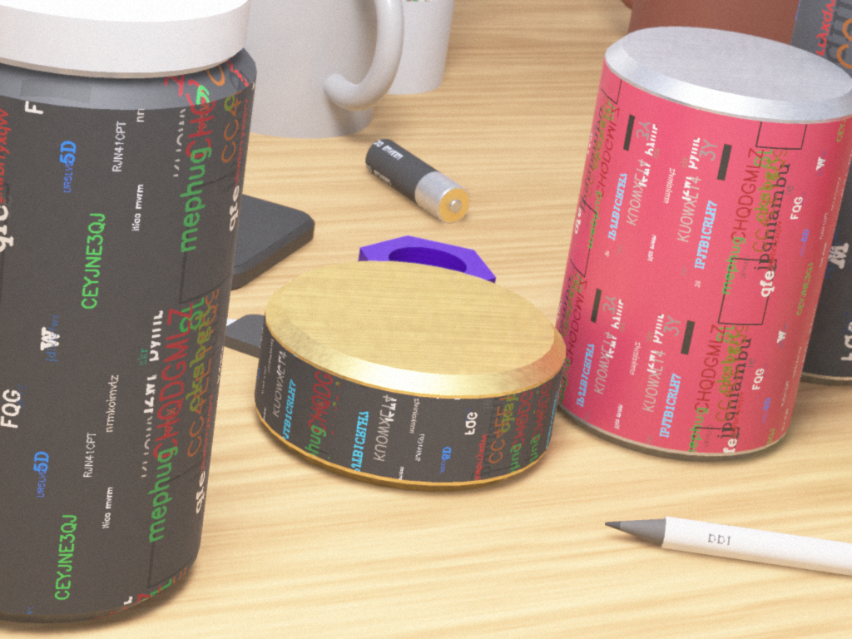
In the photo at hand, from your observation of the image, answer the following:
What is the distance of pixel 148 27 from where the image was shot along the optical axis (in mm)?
458

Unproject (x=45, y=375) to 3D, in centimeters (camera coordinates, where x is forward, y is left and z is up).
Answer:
(48.1, 8.2, -1.2)

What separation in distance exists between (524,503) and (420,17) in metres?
0.356

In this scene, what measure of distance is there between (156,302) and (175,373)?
0.020 meters

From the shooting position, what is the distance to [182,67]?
467mm

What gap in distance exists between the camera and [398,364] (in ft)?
1.931

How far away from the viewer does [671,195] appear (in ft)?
1.997

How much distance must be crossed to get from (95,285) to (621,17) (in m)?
0.653

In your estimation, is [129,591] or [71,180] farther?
[129,591]

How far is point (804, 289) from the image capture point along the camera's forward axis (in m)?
0.628

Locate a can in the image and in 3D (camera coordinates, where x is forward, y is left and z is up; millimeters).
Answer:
(701, 240), at (610, -76, 22)

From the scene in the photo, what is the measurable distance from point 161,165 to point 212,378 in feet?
0.211

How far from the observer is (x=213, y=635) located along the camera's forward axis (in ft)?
1.701

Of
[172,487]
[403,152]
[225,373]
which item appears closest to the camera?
[172,487]

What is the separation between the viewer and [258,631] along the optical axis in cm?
52.3

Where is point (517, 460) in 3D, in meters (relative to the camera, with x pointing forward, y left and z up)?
(0.607, -0.025, -0.038)

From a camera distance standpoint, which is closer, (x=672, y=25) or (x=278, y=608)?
(x=278, y=608)

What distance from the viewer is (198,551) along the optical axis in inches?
21.27
